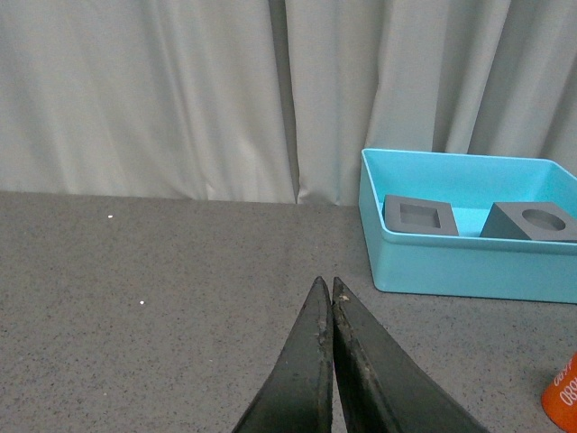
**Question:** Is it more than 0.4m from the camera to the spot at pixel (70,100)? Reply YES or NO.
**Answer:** YES.

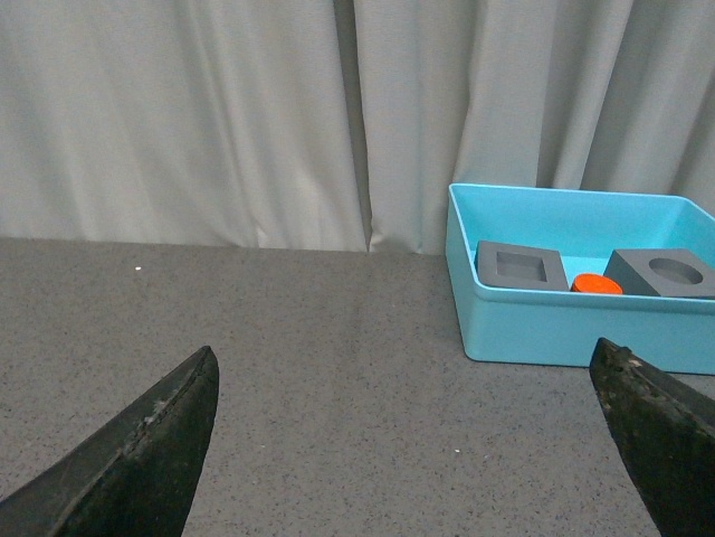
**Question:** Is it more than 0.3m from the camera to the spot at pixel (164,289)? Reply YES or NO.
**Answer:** YES.

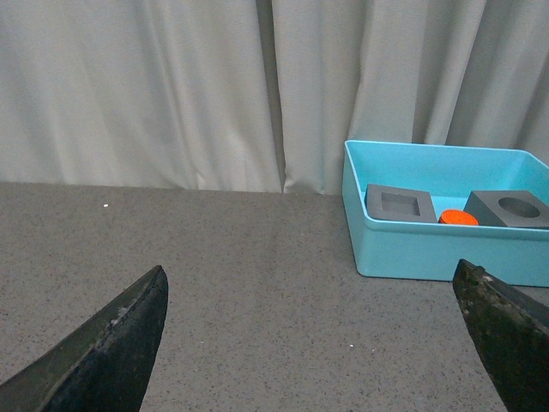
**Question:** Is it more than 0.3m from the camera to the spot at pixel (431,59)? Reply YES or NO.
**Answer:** YES.

